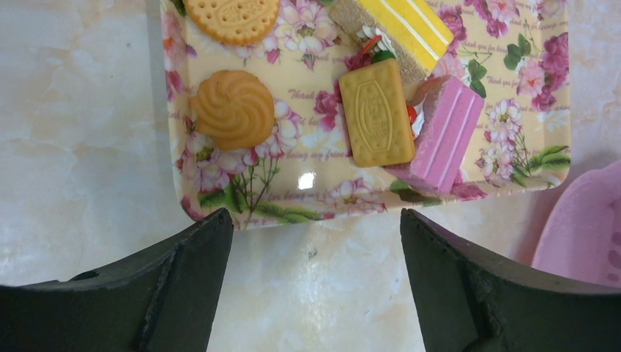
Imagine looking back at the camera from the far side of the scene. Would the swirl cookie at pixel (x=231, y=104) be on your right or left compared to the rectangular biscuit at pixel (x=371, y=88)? right
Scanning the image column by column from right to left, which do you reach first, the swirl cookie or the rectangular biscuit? the rectangular biscuit
